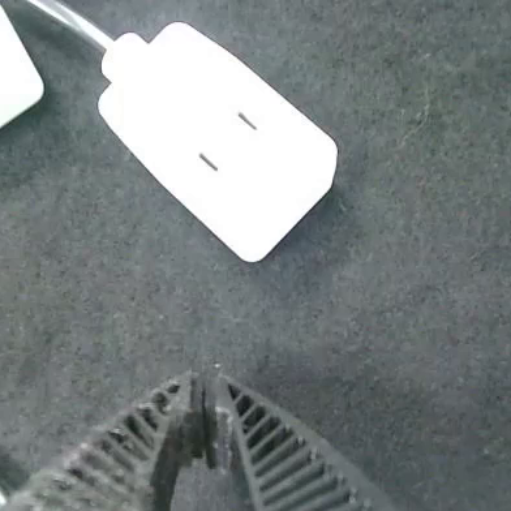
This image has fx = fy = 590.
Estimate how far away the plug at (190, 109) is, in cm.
12.7
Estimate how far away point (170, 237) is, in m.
0.142
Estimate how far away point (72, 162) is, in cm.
14.6
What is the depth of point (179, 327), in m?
0.140
